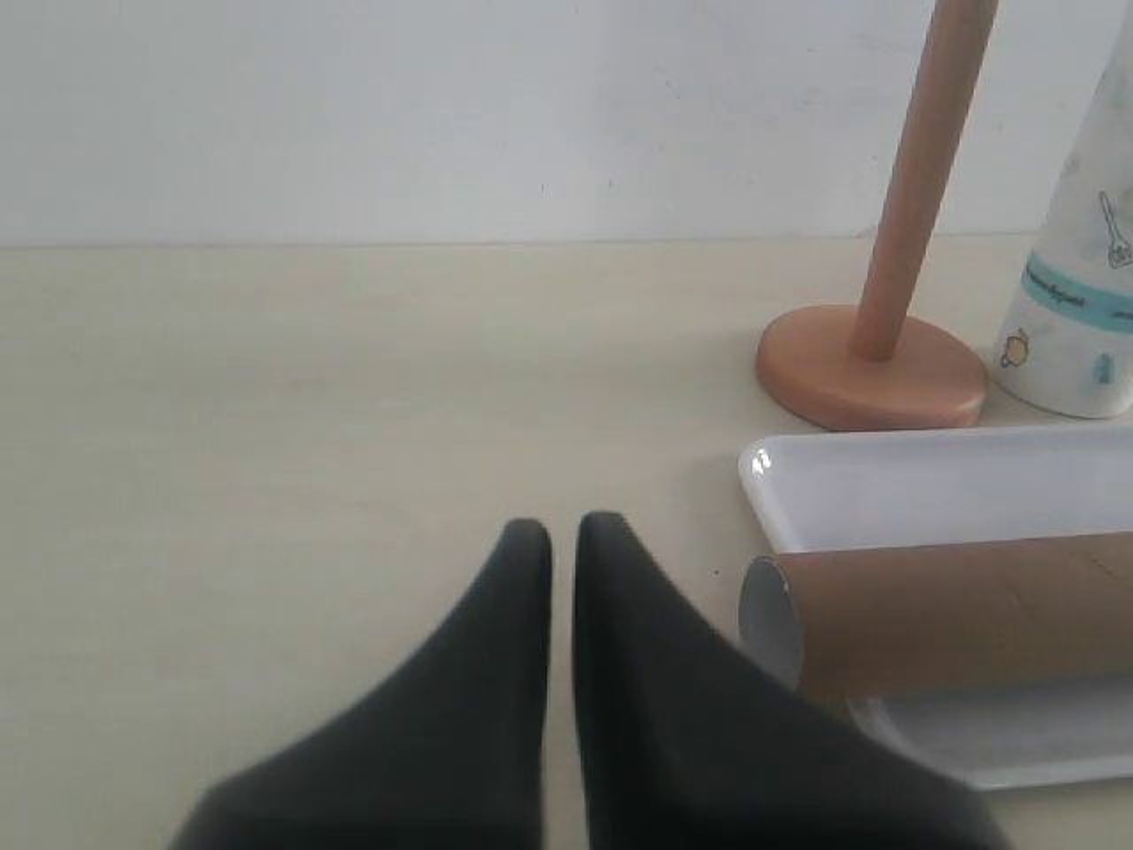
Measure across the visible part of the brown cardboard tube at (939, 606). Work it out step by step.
Physical size ≈ 5.0 cm
Edge pixels: (936, 547), (945, 690)
Size in the image = √((945 − 936)² + (690 − 547)²) = 143 px
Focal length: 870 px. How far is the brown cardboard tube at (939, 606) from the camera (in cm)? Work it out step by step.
Depth = focal length × physical size / size in the image = 870 × 5.0 / 143 = 30.4 cm
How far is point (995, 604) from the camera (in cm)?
30.1
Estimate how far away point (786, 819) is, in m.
0.05
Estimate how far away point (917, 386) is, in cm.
48.4
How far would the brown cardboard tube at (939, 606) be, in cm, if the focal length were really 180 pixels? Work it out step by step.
Depth = focal length × physical size / size in the image = 180 × 5.0 / 143 = 6.3 cm
